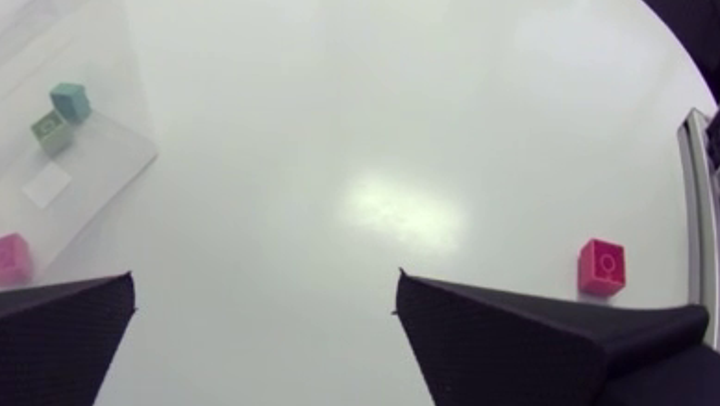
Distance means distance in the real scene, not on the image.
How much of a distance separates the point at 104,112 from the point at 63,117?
0.036 meters

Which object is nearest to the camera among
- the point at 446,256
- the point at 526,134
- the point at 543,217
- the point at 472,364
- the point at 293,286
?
the point at 472,364

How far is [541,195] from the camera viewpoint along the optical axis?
315mm

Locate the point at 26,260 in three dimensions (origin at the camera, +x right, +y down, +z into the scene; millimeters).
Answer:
(-222, 44, 217)

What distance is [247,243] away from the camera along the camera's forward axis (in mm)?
275

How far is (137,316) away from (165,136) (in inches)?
6.22

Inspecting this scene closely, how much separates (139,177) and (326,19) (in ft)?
0.856

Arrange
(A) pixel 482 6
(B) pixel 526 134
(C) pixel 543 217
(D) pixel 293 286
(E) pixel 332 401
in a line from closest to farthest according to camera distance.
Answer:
1. (E) pixel 332 401
2. (D) pixel 293 286
3. (C) pixel 543 217
4. (B) pixel 526 134
5. (A) pixel 482 6

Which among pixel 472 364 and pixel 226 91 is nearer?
pixel 472 364

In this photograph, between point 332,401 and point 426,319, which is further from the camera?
point 332,401

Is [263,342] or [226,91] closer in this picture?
[263,342]

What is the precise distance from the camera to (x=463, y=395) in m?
0.078

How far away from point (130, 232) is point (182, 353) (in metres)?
0.101

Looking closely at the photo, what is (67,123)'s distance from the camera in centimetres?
20.5

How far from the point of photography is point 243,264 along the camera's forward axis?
0.267 metres

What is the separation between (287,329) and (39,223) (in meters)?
0.179

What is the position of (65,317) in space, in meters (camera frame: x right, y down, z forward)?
(-0.054, 0.023, 0.062)

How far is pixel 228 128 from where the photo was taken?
33.0 cm

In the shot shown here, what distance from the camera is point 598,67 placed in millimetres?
421

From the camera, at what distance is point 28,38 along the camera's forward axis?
14.0 cm

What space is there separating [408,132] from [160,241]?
0.211m

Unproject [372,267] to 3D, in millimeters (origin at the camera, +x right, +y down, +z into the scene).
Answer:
(9, 42, 274)

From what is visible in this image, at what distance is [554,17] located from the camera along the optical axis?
18.48 inches
